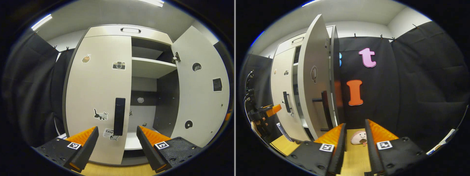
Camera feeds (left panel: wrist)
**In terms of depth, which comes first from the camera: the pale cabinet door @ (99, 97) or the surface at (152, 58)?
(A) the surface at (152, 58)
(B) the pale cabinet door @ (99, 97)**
B

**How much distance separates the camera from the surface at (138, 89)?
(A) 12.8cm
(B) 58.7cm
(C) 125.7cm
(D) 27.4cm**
B

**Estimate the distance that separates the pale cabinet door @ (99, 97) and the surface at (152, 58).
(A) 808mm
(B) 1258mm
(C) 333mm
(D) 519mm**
D

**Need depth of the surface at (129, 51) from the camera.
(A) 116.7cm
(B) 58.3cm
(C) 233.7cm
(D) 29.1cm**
D

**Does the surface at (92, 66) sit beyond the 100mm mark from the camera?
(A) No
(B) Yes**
B

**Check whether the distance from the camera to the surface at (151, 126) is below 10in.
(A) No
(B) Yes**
A

